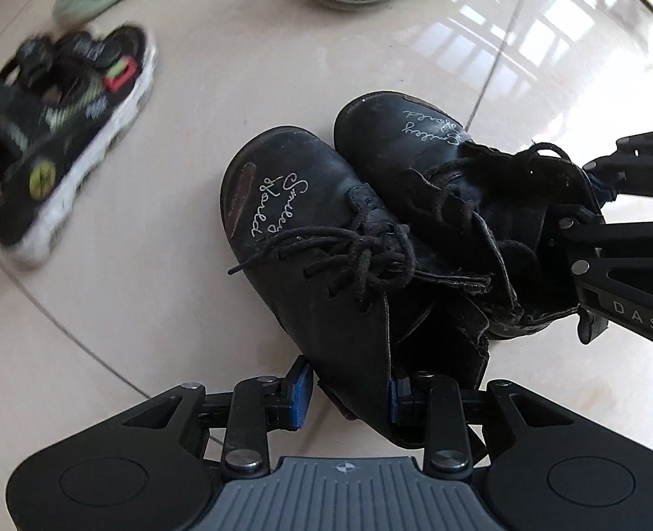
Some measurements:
Is the distance from the camera to pixel column 595, row 294 greater than the distance to pixel column 455, row 454? yes
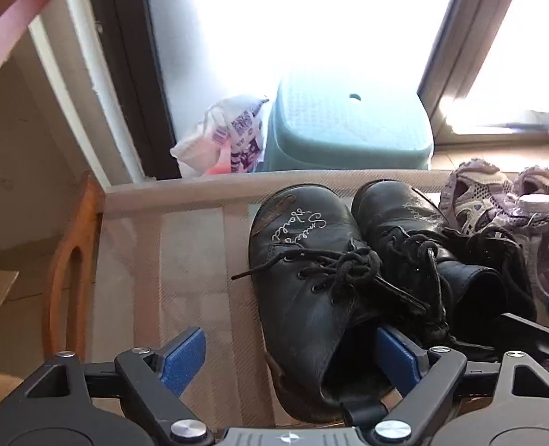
Is the distance from the camera to pixel column 353, row 303 greater than the distance to pixel column 499, row 21? no
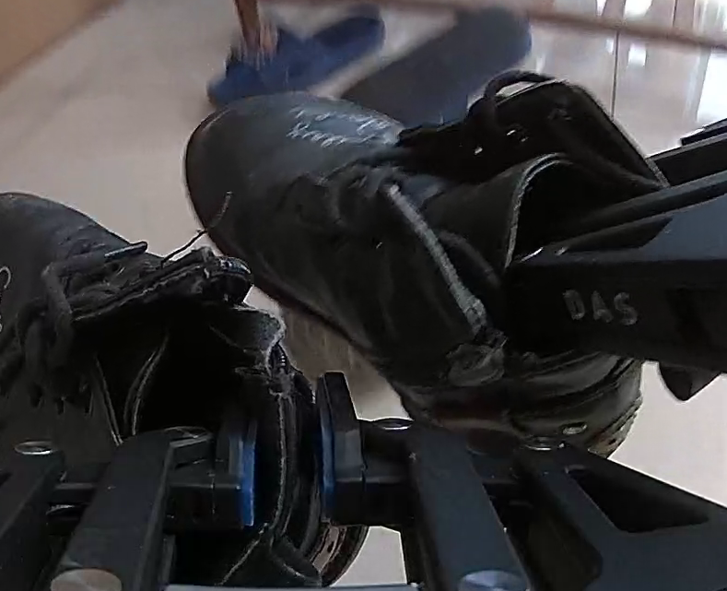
Is the distance from the camera to pixel column 590, row 529 greater than the distance to pixel column 503, row 256? no
